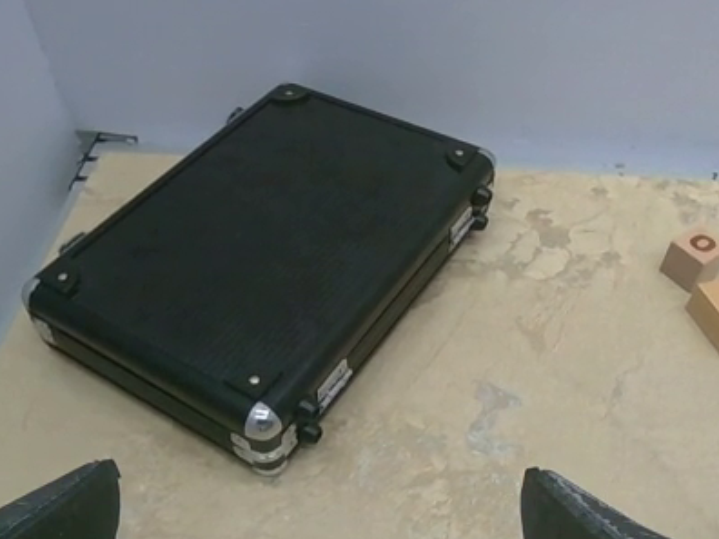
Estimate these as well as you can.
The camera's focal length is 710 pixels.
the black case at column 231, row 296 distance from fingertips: 31 cm
